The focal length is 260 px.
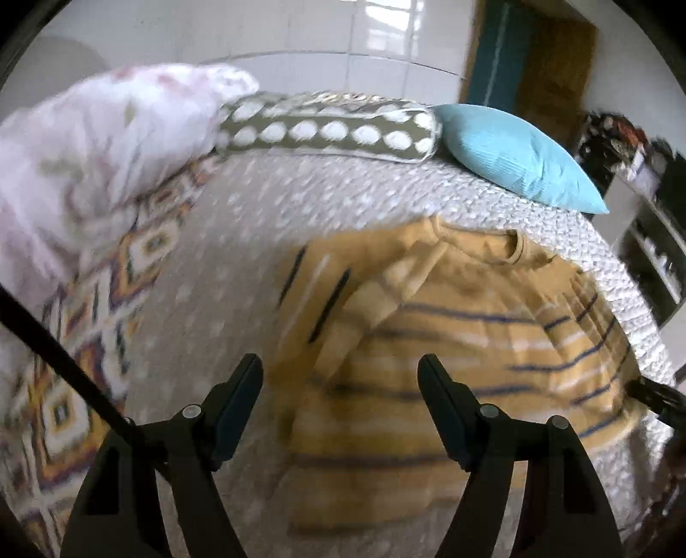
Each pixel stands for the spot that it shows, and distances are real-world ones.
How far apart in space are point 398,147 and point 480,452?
43.5 cm

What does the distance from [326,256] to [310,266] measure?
0.62 inches

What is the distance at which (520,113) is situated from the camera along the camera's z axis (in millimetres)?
1657

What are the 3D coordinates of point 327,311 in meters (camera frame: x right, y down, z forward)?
(-0.010, 0.016, 0.190)

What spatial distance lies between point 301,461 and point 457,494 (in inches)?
3.60

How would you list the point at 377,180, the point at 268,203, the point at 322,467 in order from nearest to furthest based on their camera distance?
the point at 322,467
the point at 268,203
the point at 377,180

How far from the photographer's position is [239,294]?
0.729ft

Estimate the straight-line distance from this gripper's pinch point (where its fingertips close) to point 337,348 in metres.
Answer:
0.029

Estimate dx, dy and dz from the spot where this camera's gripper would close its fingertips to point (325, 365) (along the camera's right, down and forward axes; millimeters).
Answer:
(-9, 10, 19)

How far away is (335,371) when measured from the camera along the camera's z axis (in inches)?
5.79

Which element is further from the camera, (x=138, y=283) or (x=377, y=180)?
(x=377, y=180)

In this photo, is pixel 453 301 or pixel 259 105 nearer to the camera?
pixel 453 301

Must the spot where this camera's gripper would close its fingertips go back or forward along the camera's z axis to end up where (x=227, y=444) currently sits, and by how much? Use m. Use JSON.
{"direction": "back", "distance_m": 0.064}

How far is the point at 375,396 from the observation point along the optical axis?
0.452 feet

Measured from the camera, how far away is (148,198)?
343 mm

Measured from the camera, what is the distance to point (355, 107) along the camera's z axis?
39.3cm

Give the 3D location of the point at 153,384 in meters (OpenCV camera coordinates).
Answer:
(-0.144, 0.074, 0.156)

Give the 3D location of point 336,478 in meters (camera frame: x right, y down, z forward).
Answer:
(-0.002, 0.095, 0.108)

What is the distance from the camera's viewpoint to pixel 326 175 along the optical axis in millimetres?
381

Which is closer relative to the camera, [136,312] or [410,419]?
[410,419]

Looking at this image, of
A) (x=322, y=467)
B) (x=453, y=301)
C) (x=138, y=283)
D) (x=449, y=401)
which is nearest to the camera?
(x=449, y=401)

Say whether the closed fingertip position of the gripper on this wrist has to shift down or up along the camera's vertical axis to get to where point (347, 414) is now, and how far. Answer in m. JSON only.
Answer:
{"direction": "down", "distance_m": 0.032}

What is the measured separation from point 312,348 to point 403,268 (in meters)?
0.102

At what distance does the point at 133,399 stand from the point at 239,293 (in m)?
0.134

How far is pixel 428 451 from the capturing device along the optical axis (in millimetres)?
116

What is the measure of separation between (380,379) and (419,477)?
0.207 ft

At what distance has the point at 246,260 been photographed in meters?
0.251
